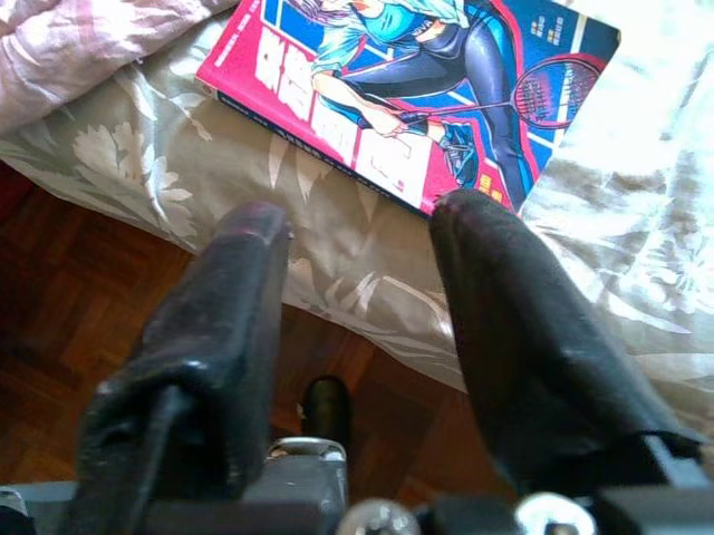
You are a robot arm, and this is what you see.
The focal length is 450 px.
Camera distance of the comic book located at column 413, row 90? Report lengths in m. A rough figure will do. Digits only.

0.27

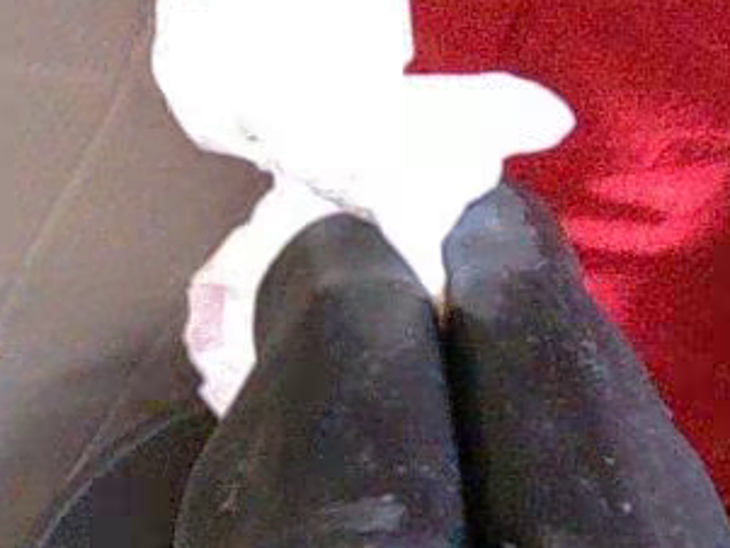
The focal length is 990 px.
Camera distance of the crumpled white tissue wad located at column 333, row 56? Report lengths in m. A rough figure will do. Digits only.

0.08

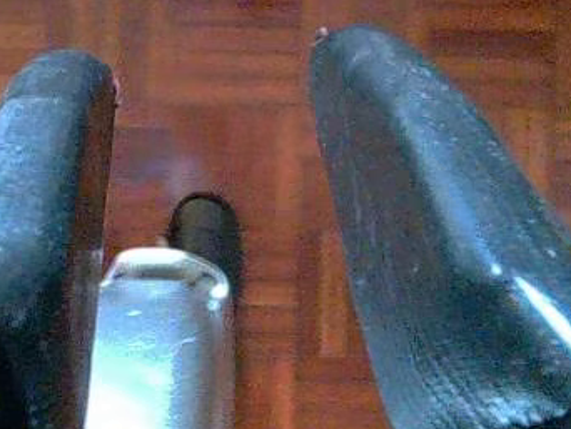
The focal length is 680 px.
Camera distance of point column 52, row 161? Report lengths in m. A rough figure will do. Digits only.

0.06

